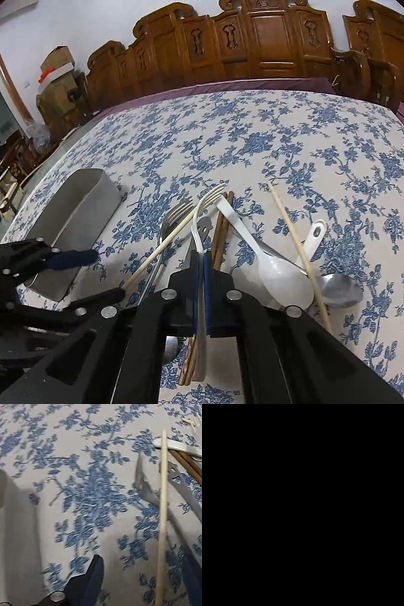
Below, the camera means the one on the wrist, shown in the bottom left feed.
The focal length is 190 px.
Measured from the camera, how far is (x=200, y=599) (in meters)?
0.07

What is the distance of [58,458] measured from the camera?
0.770 feet

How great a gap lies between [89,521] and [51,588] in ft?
0.23

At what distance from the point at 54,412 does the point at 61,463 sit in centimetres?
15.1

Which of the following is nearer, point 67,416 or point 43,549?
point 43,549

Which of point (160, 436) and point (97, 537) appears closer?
point (97, 537)

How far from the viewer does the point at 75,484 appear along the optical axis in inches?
8.04

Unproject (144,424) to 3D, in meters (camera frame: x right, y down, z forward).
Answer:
(0.053, -0.106, 0.233)

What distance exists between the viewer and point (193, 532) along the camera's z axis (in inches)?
5.70

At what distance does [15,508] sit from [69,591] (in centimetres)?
9.8

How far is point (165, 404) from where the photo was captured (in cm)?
25.2

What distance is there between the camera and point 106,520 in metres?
0.17

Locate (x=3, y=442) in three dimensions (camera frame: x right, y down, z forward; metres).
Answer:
(-0.182, -0.110, 0.307)

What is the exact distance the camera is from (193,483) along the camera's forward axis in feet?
0.56

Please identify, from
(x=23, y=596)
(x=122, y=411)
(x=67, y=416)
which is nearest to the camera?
(x=23, y=596)

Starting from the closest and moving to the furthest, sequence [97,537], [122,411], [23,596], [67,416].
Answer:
1. [23,596]
2. [97,537]
3. [122,411]
4. [67,416]

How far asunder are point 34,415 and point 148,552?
1.067ft

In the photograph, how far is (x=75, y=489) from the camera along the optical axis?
200 mm

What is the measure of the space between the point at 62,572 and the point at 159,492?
114 mm

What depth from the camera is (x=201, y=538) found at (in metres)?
0.14

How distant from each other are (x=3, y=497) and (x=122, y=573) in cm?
15.2

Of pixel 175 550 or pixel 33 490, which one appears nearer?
pixel 175 550

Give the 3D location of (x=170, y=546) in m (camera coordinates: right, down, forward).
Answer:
(0.055, 0.033, 0.145)
